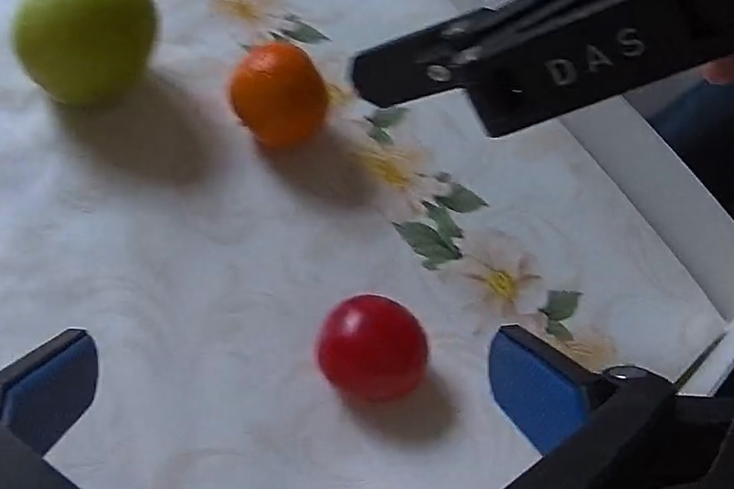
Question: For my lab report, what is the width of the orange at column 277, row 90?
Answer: 3.0 centimeters.

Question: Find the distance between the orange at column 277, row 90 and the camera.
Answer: 21.8 centimeters.

